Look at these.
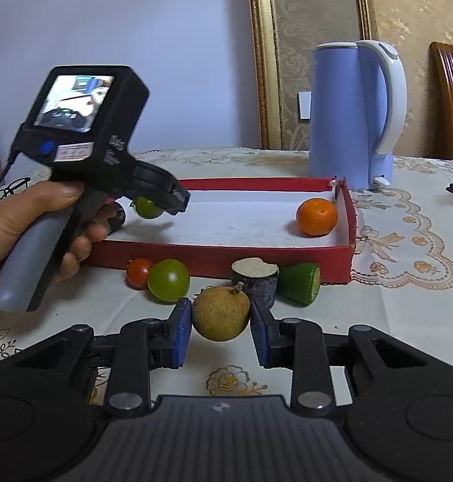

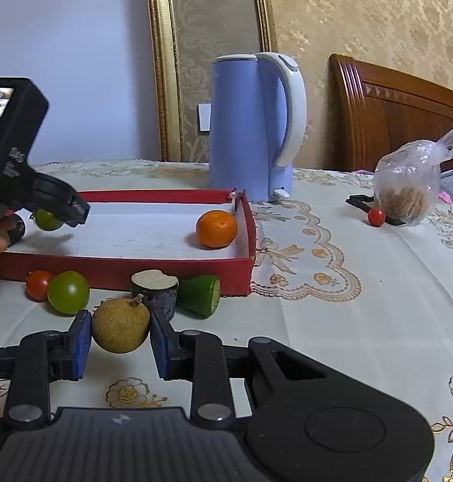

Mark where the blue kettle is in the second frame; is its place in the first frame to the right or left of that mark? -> Right.
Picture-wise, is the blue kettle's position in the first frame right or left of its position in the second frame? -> Right.
